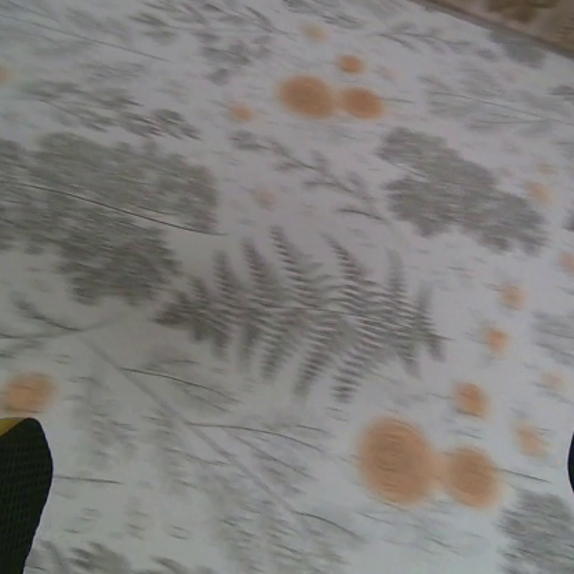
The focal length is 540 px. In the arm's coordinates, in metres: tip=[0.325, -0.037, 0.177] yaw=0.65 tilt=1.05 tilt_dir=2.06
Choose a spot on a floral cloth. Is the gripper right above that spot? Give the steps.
Floral cloth: pixel (310, 258)
Where the gripper would land: (203, 527)
Gap right in the picture ≈ 0.048 m
Gap up in the picture ≈ 0.139 m
Picture right, in the arm's axes = (cos(yaw), sin(yaw)) = (cos(0.65), sin(0.65)) = (0.796, 0.605)
Picture up, in the arm's axes = (-sin(yaw), cos(yaw)) = (-0.605, 0.796)
Move = gap right × picture right + gap up × picture up = 0.048 × (0.796, 0.605) + 0.139 × (-0.605, 0.796) = (-0.046, 0.140) m
Target = tip + move = (0.325, -0.037) + (-0.046, 0.140) = (0.279, 0.103) m
Distance to move = √((-0.046)² + 0.140²) = 0.147 m
Lined up (within 0.02 m)? 0.147 ≥ 0.02, so no
